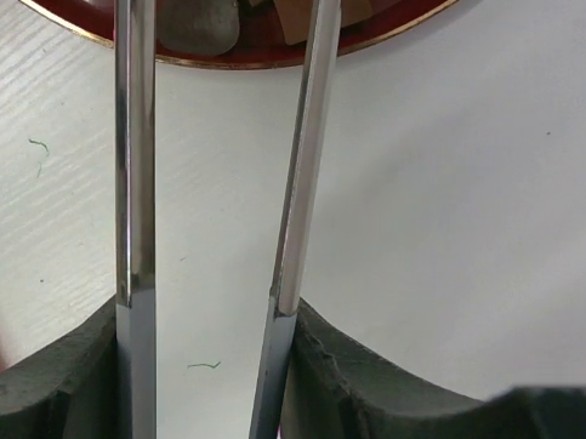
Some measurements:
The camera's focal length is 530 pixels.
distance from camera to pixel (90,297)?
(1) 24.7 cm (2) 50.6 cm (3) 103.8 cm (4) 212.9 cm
1
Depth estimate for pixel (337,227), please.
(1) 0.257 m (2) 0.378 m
1
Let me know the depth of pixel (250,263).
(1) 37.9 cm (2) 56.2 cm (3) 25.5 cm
3
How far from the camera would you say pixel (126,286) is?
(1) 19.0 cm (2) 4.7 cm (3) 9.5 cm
3
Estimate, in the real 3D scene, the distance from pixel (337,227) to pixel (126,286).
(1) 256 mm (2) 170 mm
2
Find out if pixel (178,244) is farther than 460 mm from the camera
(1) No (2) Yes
1
